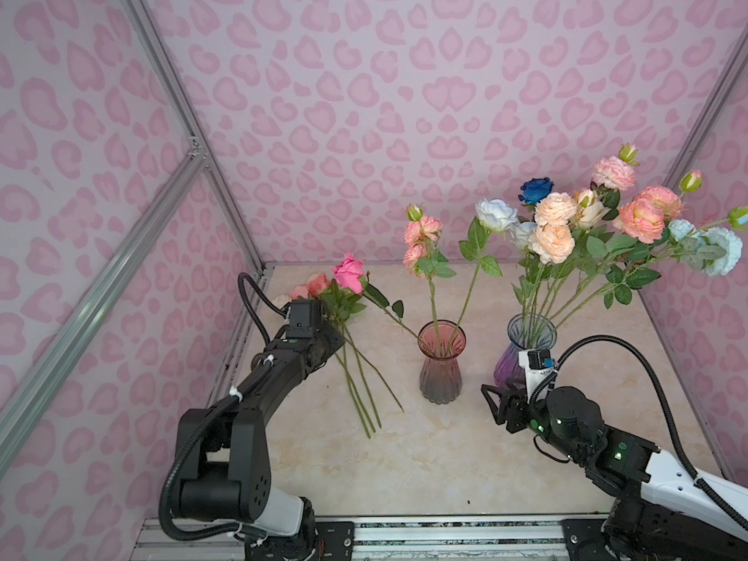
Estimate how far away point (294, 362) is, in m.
0.617
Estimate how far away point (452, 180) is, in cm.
105.3
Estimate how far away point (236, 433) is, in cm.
45.0
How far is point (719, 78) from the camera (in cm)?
85.3
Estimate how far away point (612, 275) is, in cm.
69.9
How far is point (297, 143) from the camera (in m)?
0.968
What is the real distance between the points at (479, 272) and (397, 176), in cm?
44.0
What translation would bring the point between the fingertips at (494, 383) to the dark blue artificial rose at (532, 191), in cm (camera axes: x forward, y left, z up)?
-0.4, -7.4, 37.6
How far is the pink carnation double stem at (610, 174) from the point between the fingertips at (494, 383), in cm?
43.3
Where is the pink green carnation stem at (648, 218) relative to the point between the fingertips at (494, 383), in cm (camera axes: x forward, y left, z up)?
-16.0, -20.9, 29.2
